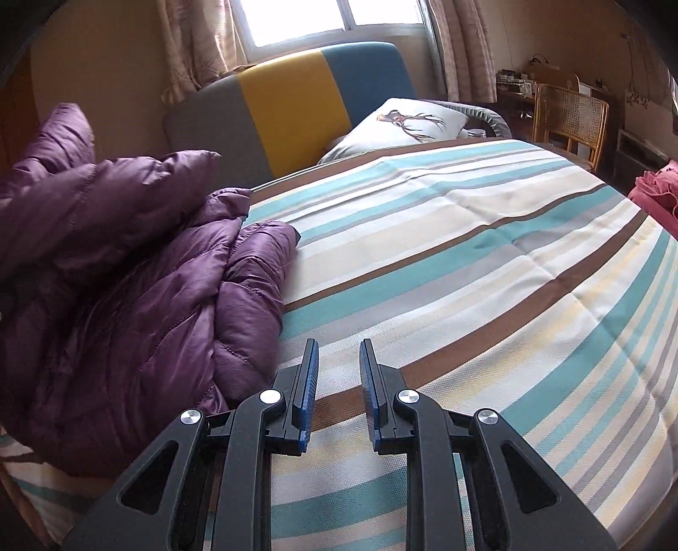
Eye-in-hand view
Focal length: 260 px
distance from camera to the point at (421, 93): 1162 millimetres
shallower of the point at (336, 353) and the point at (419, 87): The point at (336, 353)
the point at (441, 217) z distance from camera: 229 millimetres
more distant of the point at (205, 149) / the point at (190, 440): The point at (205, 149)
